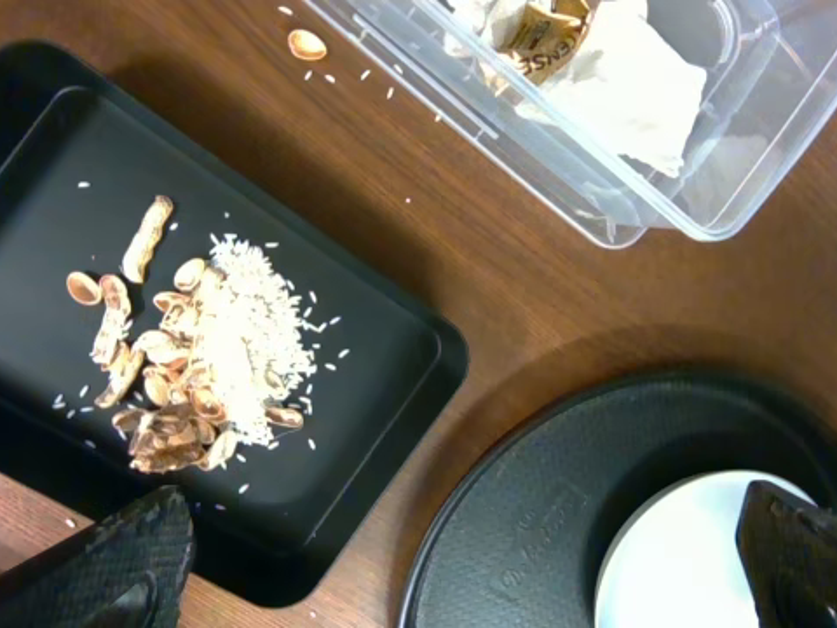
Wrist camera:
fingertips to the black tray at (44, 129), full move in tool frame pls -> 22.4 centimetres left, 3.0 centimetres up and 23.6 centimetres forward
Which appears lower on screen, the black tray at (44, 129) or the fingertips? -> the fingertips
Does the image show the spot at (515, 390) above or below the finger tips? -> above
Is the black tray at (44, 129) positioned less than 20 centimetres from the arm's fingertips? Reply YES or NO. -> NO
